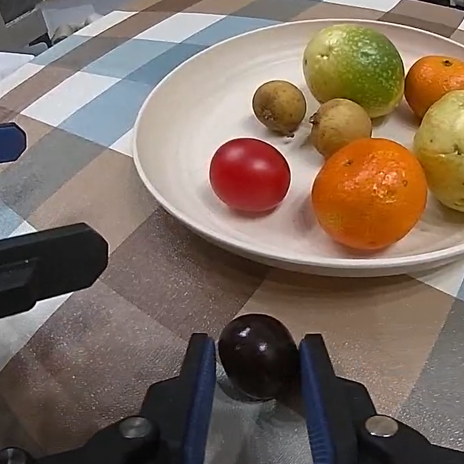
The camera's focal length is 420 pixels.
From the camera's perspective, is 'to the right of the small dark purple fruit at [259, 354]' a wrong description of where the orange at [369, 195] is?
no

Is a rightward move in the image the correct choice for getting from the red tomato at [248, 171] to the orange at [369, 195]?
yes

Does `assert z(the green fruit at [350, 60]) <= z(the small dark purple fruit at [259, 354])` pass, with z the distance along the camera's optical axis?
no

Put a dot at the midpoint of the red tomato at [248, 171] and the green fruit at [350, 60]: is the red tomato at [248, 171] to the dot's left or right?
left

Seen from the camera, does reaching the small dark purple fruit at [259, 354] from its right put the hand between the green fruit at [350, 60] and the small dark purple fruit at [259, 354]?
yes

